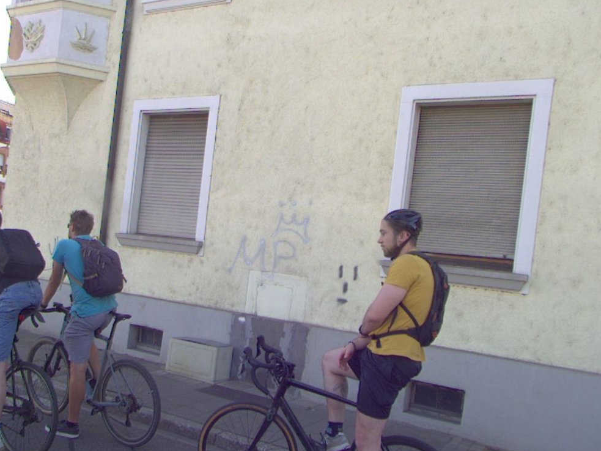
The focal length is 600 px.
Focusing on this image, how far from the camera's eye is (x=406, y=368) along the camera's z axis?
3.50 metres

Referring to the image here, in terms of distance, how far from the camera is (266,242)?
7.64 m

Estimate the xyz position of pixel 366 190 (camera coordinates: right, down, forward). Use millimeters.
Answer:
(747, -379, 7164)

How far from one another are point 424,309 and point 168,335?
17.2 feet

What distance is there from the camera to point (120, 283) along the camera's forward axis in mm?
4857

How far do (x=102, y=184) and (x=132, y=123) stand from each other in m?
1.01

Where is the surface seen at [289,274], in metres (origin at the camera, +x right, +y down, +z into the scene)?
(-0.15, 0.58, 7.47)

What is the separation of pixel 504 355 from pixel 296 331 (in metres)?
2.32

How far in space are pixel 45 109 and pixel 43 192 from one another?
128 cm

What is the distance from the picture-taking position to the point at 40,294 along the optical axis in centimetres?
426

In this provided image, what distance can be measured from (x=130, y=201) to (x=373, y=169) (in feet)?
12.1

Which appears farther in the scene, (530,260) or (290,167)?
(290,167)

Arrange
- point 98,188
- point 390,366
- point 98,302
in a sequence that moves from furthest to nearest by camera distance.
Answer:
1. point 98,188
2. point 98,302
3. point 390,366

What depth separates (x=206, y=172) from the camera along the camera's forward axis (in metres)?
8.15

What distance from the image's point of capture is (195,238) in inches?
325

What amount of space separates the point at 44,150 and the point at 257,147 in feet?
13.2

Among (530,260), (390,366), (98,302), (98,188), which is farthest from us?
(98,188)

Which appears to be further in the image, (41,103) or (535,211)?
(41,103)

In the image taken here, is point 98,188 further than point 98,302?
Yes

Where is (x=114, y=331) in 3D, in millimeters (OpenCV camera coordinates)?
(-1564, 855, 4898)

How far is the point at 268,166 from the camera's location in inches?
306

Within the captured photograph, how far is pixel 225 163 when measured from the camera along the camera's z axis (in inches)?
317

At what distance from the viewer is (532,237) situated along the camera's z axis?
6.36 meters
